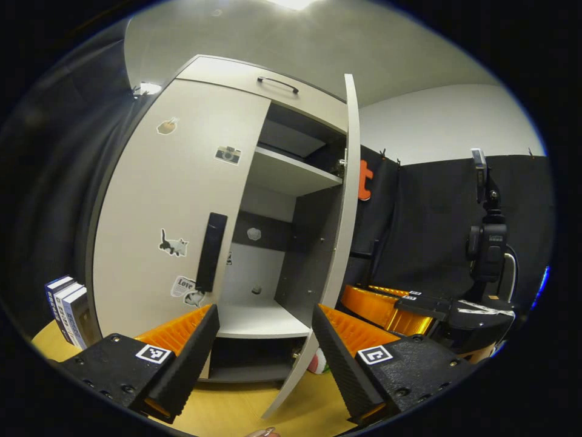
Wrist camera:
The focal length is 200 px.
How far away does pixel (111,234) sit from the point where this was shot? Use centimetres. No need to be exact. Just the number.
22
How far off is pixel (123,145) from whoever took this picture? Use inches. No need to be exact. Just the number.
9
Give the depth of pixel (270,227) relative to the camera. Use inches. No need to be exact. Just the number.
27
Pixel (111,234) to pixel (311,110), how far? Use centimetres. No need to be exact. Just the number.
55
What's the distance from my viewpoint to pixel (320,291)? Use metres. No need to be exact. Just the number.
0.43
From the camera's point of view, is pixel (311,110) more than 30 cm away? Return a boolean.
True
